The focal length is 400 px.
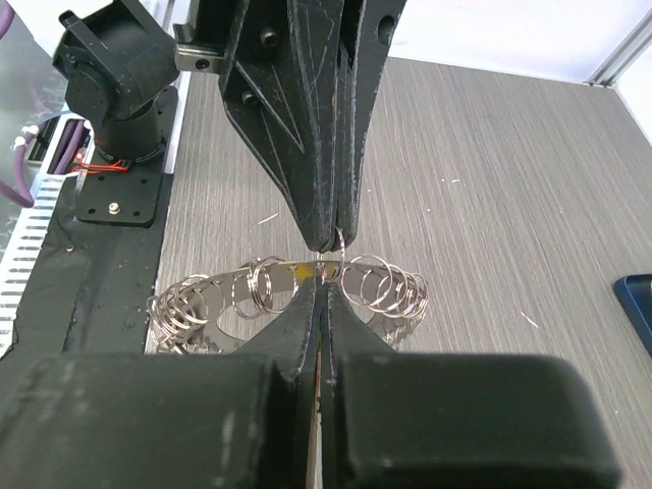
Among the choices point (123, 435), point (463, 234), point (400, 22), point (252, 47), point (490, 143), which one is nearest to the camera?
point (123, 435)

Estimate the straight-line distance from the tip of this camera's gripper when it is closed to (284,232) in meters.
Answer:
0.265

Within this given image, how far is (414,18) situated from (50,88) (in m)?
0.523

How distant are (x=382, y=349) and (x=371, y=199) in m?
0.380

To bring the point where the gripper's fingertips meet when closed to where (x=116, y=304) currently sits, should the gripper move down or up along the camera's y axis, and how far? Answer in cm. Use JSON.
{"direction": "down", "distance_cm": 3.4}

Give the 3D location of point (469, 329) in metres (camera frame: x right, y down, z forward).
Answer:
(0.140, 0.085, 0.393)

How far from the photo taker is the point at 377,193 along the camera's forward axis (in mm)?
461

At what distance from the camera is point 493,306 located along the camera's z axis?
41.3 centimetres

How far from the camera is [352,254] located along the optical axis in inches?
16.22

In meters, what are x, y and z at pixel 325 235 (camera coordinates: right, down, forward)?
(-0.001, -0.003, 0.150)

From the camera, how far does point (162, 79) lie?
1.113ft

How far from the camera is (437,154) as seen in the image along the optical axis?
0.515 meters

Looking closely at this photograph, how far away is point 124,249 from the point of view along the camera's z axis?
36.7 centimetres

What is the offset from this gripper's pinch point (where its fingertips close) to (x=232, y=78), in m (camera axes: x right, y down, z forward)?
(-0.036, -0.085, 0.012)

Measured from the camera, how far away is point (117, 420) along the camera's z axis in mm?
31

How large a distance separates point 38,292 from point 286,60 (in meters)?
0.311

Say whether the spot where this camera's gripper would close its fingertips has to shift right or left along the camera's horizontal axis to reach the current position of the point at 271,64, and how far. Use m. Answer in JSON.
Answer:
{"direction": "left", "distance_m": 0.020}

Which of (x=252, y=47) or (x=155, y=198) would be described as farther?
(x=155, y=198)

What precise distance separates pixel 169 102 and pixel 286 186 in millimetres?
376

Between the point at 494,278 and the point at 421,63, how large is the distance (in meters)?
0.367

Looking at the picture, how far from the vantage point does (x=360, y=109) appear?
14.2 centimetres

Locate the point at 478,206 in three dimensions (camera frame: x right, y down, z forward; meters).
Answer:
(0.182, -0.046, 0.482)

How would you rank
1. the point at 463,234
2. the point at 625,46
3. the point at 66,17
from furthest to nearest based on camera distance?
1. the point at 625,46
2. the point at 463,234
3. the point at 66,17

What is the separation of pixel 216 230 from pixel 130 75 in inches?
6.03

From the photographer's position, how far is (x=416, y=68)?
0.604 meters

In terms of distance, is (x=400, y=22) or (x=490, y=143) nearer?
(x=490, y=143)

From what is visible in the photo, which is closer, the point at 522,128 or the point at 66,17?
the point at 66,17
